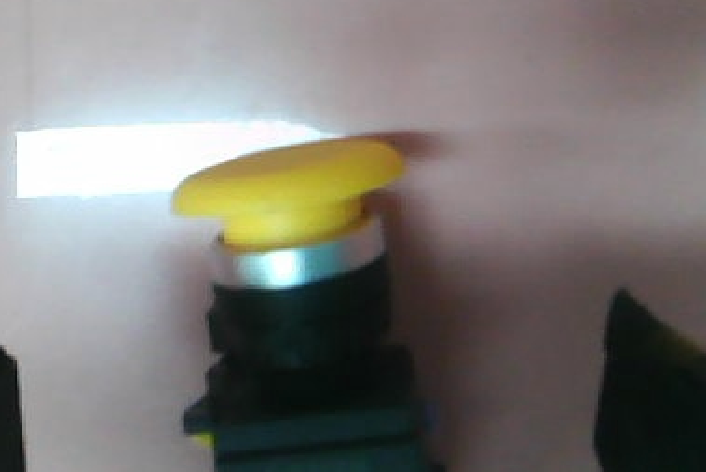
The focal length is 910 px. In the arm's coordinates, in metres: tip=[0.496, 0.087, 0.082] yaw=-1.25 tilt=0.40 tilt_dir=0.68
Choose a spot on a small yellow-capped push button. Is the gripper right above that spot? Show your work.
Small yellow-capped push button: pixel (276, 198)
Going straight down, the gripper lands at: (331, 352)
Error right in the image ≈ -0.007 m
Error up in the image ≈ 0.024 m
Image right, in the arm's axes = (cos(yaw), sin(yaw)) = (cos(-1.25), sin(-1.25)) = (0.315, -0.949)
Image up, in the arm's axes = (-sin(yaw), cos(yaw)) = (0.949, 0.315)
Move = error right × image right + error up × image up = -0.007 × (0.315, -0.949) + 0.024 × (0.949, 0.315) = (0.021, 0.014) m
New position = tip + move = (0.496, 0.087) + (0.021, 0.014) = (0.517, 0.101) m
Distance to move = √(0.021² + 0.014²) = 0.025 m
Lined up (within 0.02 m)? 0.025 ≥ 0.02, so no
